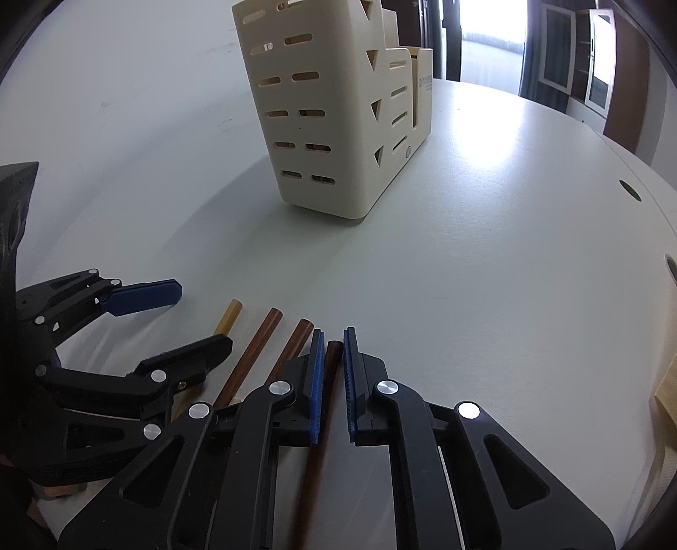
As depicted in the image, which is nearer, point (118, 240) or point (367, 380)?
point (367, 380)

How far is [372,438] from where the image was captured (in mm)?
66

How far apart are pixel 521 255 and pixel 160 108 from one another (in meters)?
0.837

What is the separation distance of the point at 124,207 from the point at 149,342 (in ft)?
0.884

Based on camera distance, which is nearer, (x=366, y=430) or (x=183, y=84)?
(x=366, y=430)

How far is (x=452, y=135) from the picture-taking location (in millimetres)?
273

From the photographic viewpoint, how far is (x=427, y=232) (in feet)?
0.557

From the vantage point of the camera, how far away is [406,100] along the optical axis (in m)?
0.171

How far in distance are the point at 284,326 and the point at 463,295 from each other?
0.102 meters

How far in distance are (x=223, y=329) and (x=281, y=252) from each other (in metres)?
0.065

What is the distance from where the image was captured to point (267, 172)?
0.826 feet

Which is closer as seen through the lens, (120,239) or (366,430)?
(366,430)

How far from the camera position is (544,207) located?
178 millimetres

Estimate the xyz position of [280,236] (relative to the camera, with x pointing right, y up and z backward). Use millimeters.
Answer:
(-42, 29, -183)

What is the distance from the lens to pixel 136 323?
0.145 metres

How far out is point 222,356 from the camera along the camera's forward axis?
0.122 m

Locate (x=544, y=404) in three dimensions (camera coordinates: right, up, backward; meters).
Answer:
(0.105, -0.065, -0.089)

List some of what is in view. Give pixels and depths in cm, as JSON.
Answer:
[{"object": "darkest chopstick", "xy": [331, 360], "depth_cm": 11.9}, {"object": "pale chopstick", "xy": [230, 315], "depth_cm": 14.0}, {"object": "cream slotted utensil holder", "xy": [321, 127], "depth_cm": 13.1}]
